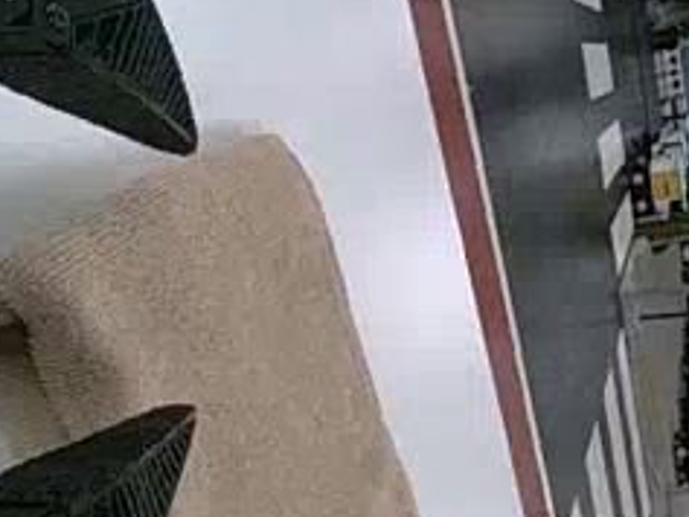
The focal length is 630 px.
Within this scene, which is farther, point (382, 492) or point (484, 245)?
point (484, 245)

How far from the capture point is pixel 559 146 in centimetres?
480.8

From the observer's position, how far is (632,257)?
23.721ft

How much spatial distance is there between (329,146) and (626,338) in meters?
6.660

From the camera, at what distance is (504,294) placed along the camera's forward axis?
3.320 meters

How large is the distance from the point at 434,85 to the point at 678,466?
802.5 cm

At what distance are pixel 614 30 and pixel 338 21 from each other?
363.14 inches

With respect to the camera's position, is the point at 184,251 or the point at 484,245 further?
the point at 484,245

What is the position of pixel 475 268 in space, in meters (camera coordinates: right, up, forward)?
(0.644, -0.050, 3.020)

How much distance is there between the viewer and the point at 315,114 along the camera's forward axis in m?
0.390

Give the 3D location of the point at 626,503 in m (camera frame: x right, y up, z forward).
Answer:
(2.534, -2.216, 5.294)

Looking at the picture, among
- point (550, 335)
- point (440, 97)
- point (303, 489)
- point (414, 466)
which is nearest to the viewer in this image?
point (303, 489)

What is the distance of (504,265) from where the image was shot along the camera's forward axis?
133.86 inches

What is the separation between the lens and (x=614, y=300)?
612.6 cm

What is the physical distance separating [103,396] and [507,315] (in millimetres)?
3235

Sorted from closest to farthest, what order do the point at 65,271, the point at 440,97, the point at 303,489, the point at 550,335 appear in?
the point at 65,271, the point at 303,489, the point at 440,97, the point at 550,335

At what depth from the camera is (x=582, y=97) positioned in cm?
581.9

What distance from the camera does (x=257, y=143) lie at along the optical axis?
0.992ft

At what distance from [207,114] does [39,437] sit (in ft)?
0.527

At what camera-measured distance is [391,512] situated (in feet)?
1.192

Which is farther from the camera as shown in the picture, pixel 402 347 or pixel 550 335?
pixel 550 335

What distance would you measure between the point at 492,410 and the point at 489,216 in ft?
9.064

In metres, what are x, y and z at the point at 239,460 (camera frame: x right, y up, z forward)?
(-0.043, -0.086, 0.273)
